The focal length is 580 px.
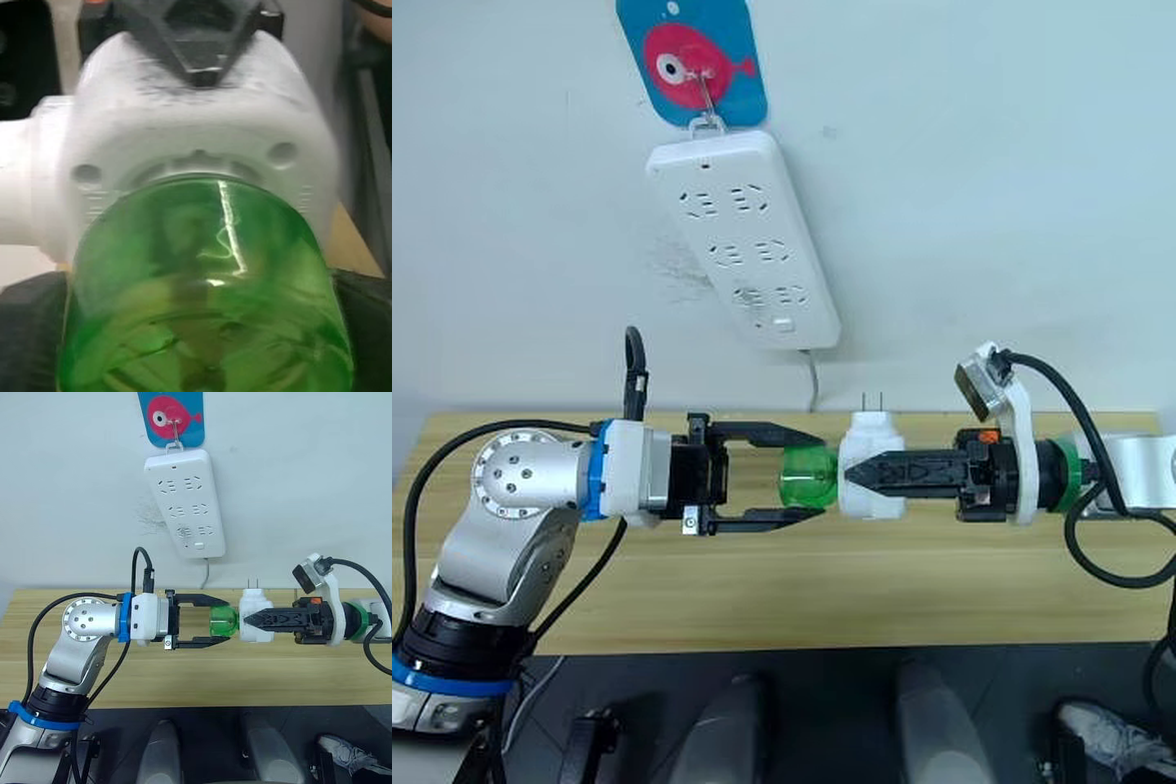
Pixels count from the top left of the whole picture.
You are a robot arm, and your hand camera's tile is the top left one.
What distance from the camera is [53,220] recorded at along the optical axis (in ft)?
0.377

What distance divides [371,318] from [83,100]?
0.211ft

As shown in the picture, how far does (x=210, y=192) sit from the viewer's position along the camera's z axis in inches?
3.50

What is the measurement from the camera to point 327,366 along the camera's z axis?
8.0cm

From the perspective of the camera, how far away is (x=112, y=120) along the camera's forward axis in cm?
9.7

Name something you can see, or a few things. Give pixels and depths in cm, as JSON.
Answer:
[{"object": "bottle", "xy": [195, 338], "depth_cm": 7.9}]

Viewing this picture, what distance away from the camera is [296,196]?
0.362 ft

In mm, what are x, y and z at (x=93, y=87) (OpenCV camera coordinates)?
(-19, -20, 111)

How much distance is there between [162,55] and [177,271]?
0.159 feet

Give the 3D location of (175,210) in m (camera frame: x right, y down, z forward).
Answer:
(-0.003, 0.002, 0.087)

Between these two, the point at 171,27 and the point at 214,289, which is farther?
the point at 171,27

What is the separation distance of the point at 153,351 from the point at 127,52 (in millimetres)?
60

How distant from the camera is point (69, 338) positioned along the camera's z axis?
0.080 meters

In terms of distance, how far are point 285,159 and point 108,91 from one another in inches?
1.33

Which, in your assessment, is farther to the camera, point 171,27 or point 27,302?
point 171,27

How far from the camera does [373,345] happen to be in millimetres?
81

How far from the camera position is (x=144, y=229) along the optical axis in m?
0.086
